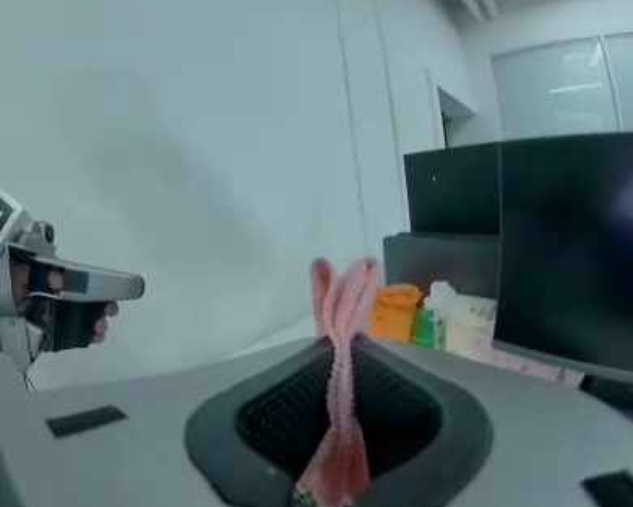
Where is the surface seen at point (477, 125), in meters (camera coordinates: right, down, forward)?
(1.667, -1.291, 2.010)

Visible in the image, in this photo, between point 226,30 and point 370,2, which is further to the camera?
point 370,2

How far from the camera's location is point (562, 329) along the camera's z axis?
245mm

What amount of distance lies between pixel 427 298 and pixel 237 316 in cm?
49.3

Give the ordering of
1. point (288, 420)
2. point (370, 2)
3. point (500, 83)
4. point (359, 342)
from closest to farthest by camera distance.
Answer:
point (288, 420)
point (359, 342)
point (370, 2)
point (500, 83)

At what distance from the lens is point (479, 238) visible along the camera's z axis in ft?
1.517

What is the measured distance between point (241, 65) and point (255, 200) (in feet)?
1.285

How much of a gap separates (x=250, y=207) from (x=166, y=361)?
45.2cm

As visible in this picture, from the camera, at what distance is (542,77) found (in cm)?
137.2

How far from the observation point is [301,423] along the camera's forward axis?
8.8 cm

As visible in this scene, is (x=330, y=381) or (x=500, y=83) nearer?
(x=330, y=381)

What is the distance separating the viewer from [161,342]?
1.800 feet

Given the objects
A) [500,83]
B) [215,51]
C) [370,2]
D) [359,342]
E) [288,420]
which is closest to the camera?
[288,420]

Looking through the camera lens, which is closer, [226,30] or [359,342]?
[359,342]

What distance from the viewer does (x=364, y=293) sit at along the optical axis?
0.365 feet

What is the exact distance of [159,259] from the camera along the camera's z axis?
53.2cm

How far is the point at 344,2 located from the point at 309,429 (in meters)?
1.344

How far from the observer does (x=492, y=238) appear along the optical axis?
44.8cm

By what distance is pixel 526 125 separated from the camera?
1.670m

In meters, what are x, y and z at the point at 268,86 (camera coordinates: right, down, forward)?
(-0.153, -0.489, 0.630)

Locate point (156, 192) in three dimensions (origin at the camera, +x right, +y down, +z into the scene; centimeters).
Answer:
(-36.7, -12.8, 50.5)

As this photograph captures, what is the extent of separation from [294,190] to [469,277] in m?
0.540

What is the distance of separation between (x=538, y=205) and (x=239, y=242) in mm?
644
